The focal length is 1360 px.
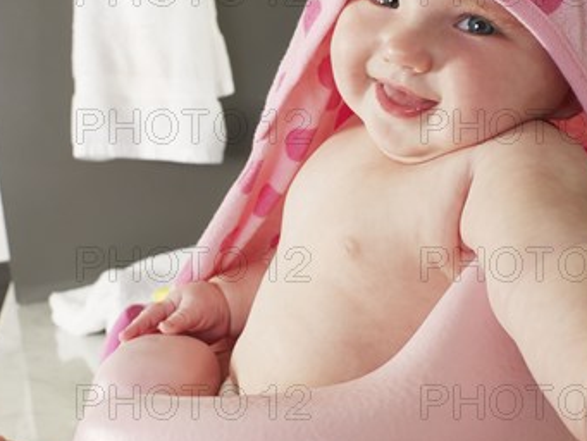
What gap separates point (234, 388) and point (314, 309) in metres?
0.11

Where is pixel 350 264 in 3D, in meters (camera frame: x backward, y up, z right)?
(-1.03, -0.03, 0.04)

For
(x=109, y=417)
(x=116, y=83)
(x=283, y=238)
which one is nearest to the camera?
(x=109, y=417)

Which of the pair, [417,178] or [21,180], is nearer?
[417,178]

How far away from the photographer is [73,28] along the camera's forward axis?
7.37 feet

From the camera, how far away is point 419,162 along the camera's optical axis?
1023 mm

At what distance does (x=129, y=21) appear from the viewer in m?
2.19

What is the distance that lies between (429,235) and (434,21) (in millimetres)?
153

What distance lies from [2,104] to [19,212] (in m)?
0.19

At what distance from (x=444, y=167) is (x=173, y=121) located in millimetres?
1281

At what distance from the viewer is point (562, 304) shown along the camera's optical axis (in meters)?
0.78

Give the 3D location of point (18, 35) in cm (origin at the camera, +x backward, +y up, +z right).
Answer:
(-227, 31, -46)

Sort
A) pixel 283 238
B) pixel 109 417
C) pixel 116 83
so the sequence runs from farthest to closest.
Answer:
pixel 116 83
pixel 283 238
pixel 109 417

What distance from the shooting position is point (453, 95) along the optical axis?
37.6 inches

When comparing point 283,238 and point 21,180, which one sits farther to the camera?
point 21,180

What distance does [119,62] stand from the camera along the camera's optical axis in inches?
87.4

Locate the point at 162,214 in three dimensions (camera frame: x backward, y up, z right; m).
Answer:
(-2.37, 0.01, -0.23)

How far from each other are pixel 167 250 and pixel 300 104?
4.02ft

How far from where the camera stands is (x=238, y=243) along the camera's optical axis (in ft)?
4.09

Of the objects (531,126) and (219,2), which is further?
(219,2)

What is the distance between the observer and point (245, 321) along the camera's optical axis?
1.20m

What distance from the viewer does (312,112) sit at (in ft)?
3.92

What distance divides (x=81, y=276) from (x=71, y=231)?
9 centimetres
